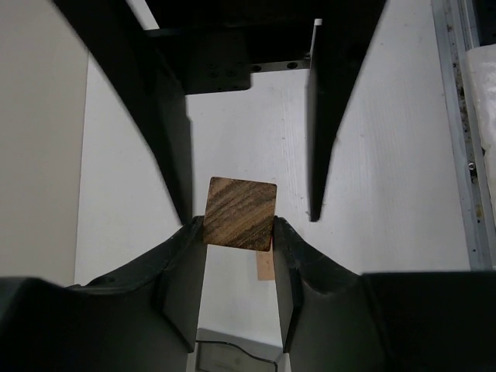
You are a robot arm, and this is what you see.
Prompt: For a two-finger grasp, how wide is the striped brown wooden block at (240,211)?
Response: Maybe 3.0 cm.

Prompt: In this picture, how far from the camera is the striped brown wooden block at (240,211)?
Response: The depth is 13.0 cm.

